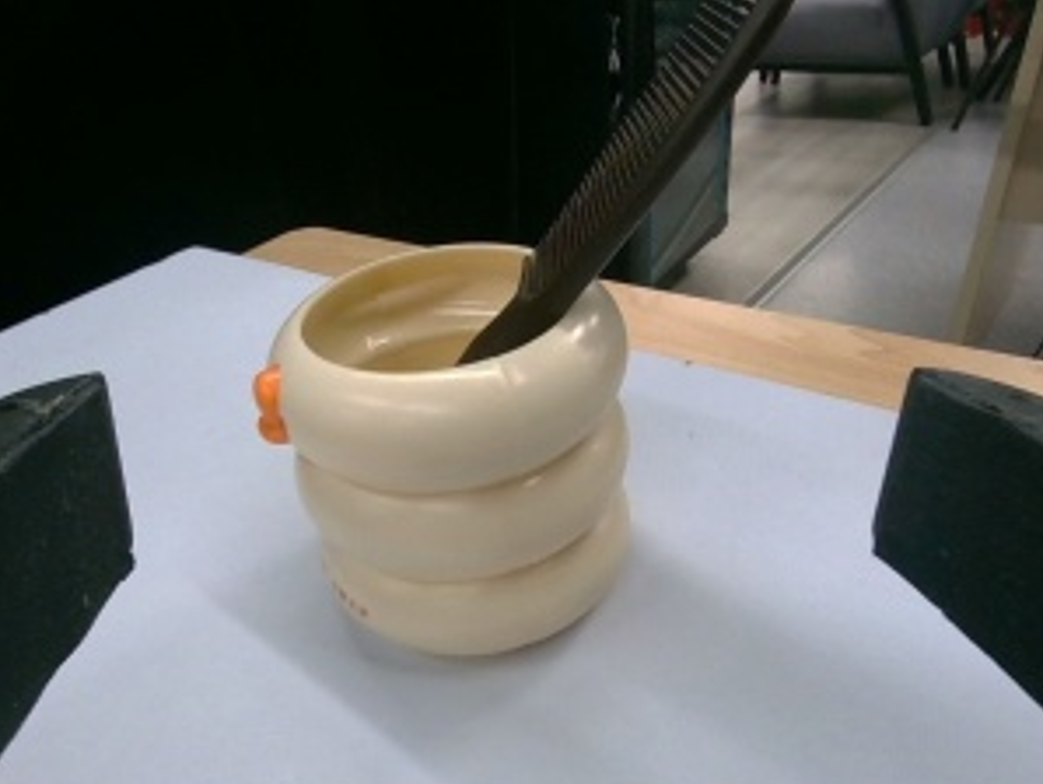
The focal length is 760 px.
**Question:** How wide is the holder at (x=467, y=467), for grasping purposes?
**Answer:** about 9.3 centimeters

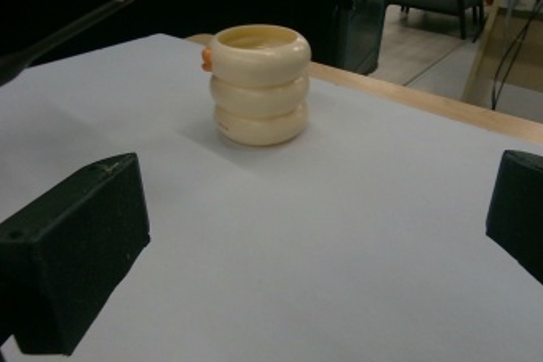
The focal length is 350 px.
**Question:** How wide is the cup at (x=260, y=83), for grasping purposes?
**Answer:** about 9.5 centimeters

